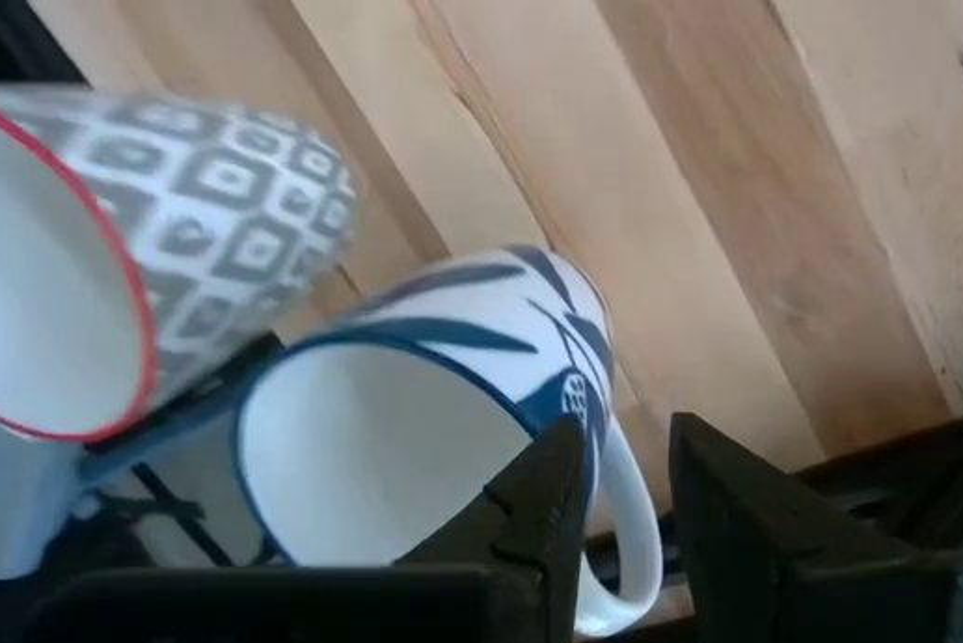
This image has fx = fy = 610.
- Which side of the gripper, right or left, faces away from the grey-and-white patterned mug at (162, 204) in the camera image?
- right
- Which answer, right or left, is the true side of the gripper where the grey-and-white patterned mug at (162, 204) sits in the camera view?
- left
